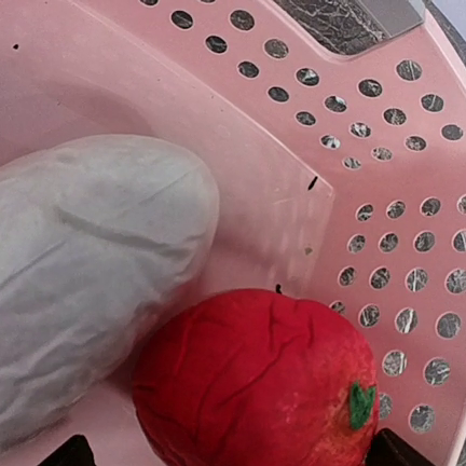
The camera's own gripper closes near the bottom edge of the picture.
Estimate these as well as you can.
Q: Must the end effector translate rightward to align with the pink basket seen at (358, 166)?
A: yep
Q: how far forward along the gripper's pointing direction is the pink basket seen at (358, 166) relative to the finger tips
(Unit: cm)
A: Estimated 8.7 cm.
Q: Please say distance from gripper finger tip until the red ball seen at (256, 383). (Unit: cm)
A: Approximately 3.2 cm.
